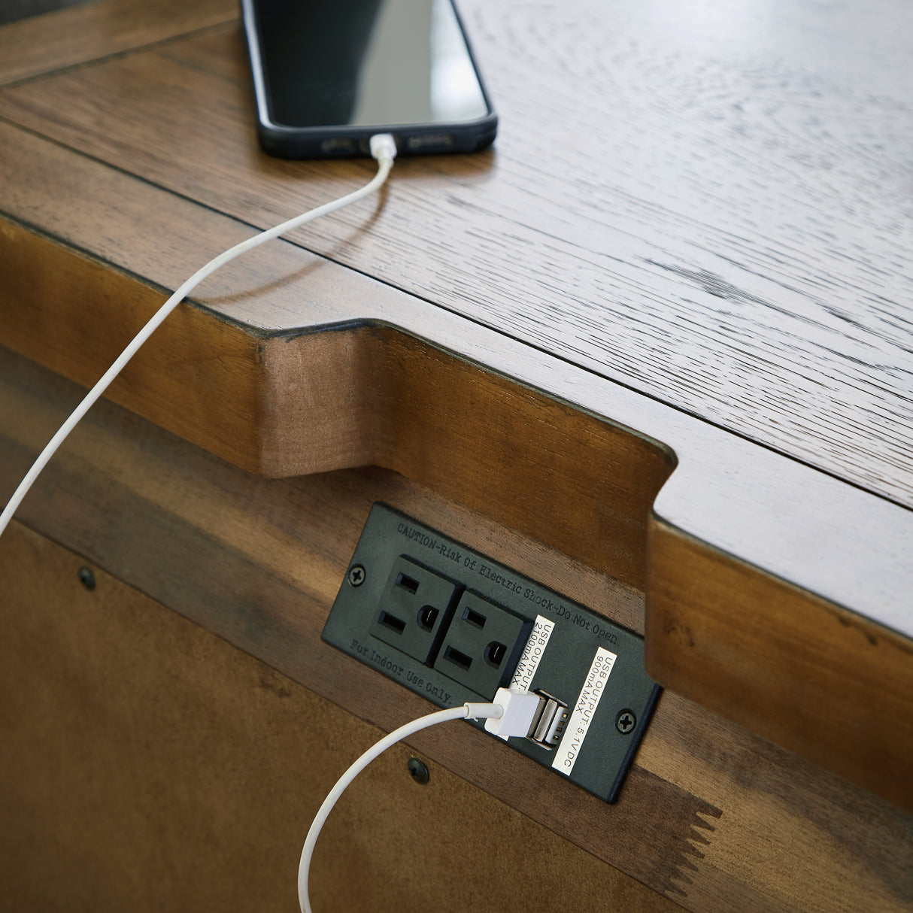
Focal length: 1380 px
Tell me the distance from the viewpoint to the white usb connector in port at x=529, y=717. The white usb connector in port at x=529, y=717 sits about 481 mm away.
What distance separates the black power outlet module from the camera? Around 496 mm.
200 mm — is the usb port at x=548, y=720 closer than that to the camera? Nope.
